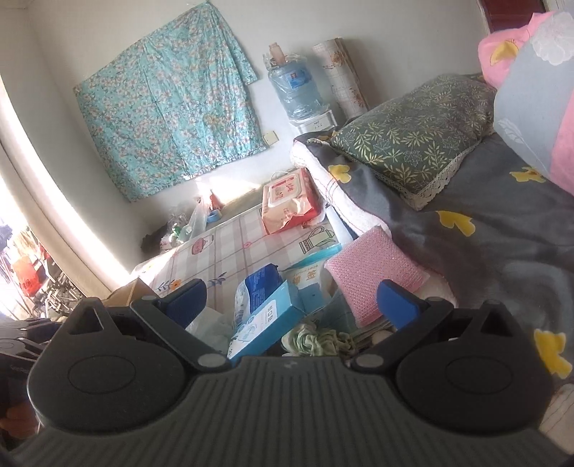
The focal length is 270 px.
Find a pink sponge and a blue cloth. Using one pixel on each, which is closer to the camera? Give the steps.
Pink sponge: pixel (369, 260), depth ~ 29.5 cm
Blue cloth: pixel (168, 112), depth ~ 168.3 cm
Depths: 29.5 < 168.3
Closer to the camera: pink sponge
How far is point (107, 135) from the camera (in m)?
1.63
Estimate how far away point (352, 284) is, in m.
0.29
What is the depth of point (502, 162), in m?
0.37
